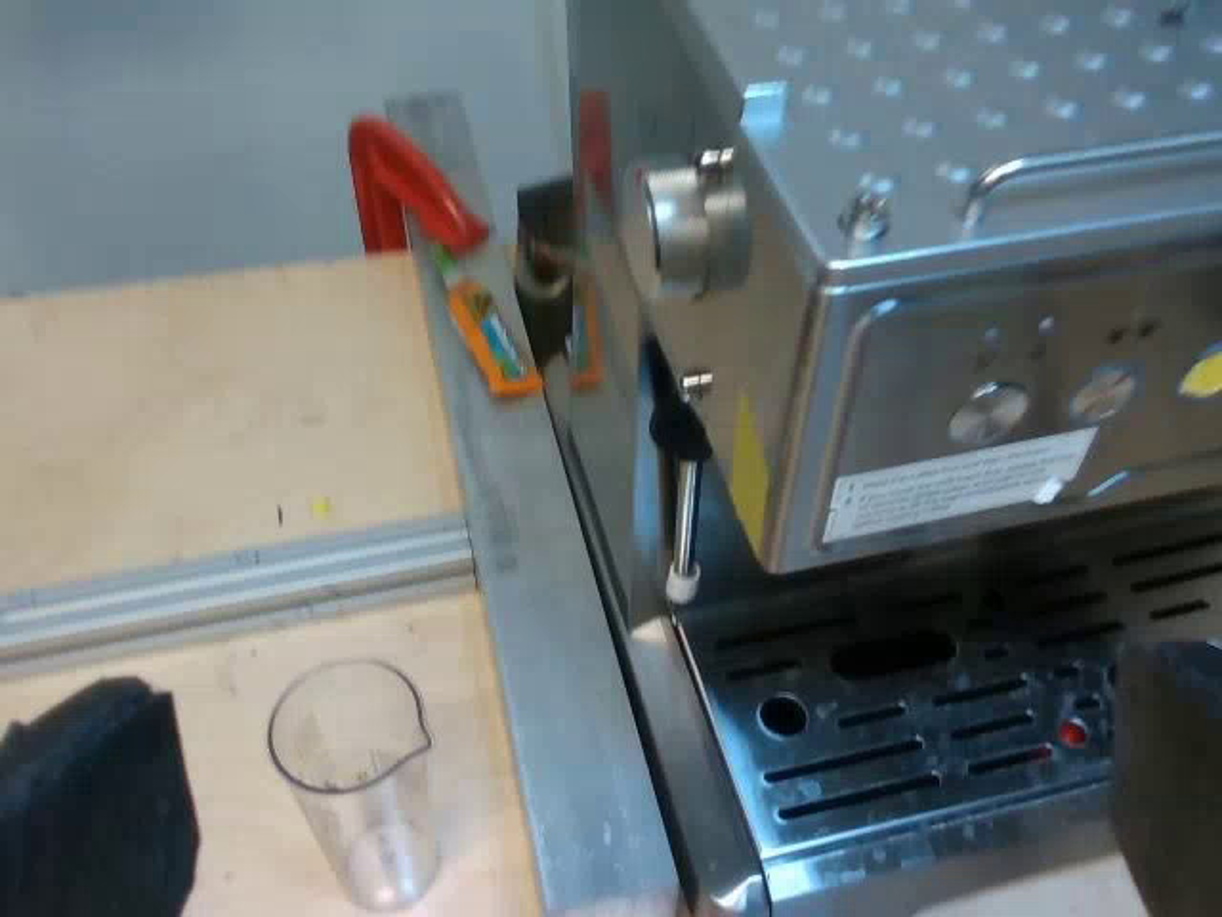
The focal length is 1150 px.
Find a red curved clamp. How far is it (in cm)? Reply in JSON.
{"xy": [396, 180], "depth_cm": 68.6}
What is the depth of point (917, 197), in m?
0.242
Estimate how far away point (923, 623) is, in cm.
49.9
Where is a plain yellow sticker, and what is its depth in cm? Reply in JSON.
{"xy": [749, 478], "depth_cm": 30.5}
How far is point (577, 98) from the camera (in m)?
0.440
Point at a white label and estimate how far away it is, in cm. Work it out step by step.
Position in the image: (1020, 472)
Opposite edges: (829, 511), (1080, 462)
Apparent size = sqrt((1080 - 829)^2 + (511 - 462)^2) = 256 px
True size ≈ 6.7 cm
Distance = focal length * true size / apparent size = 1150 * 6.7 / 256 = 30.1 cm
